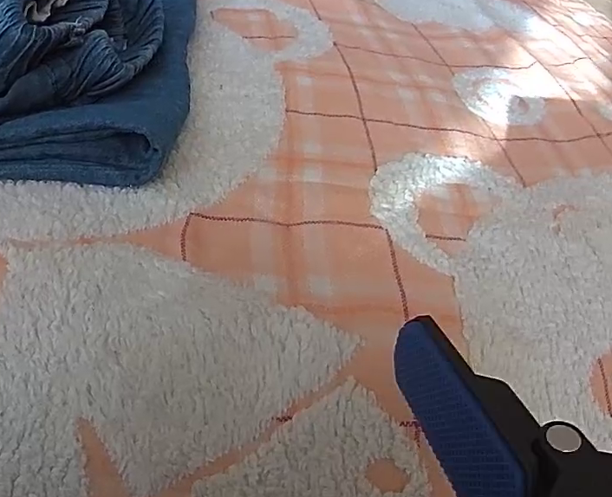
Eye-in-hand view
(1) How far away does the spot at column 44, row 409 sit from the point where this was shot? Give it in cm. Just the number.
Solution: 13.8
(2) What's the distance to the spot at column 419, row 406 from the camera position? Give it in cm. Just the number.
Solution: 10.6
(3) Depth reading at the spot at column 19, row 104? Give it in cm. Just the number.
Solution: 19.6
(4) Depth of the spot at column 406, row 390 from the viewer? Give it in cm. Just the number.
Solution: 11.2
